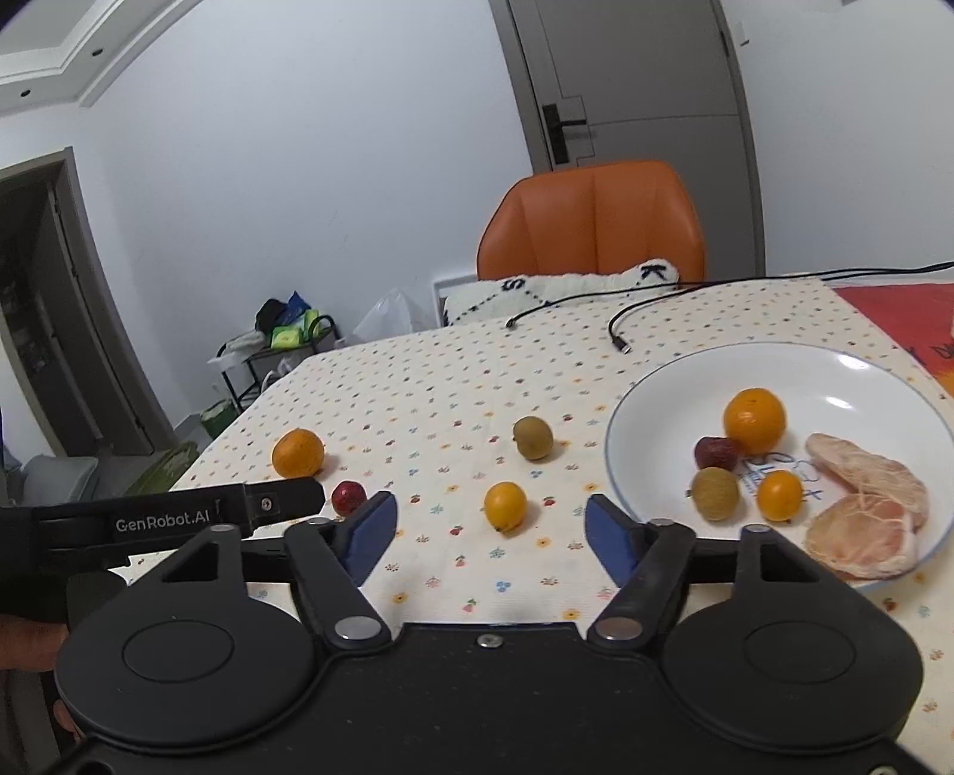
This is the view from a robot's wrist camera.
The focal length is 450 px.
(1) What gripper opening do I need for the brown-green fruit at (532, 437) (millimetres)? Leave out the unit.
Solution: 25
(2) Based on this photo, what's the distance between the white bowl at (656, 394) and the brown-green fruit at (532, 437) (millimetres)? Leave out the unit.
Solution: 83
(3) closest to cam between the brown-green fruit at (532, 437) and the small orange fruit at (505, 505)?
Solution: small orange fruit
